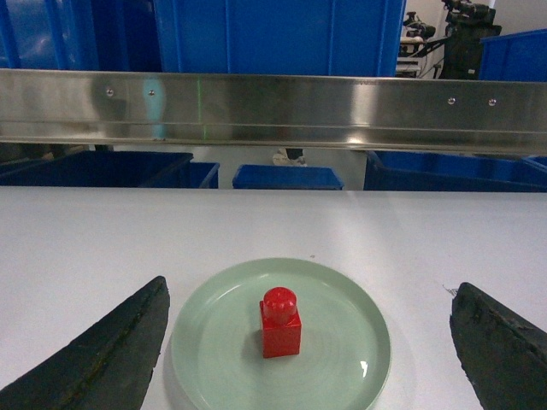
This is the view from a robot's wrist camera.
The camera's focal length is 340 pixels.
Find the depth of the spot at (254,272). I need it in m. About 0.374 meters.
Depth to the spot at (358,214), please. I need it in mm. The depth is 499 millimeters.
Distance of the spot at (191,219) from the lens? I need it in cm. 47.6 centimeters from the camera.
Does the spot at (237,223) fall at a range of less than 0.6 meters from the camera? yes
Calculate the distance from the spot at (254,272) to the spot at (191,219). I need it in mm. I get 150 millimeters.
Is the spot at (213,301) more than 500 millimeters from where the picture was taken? no
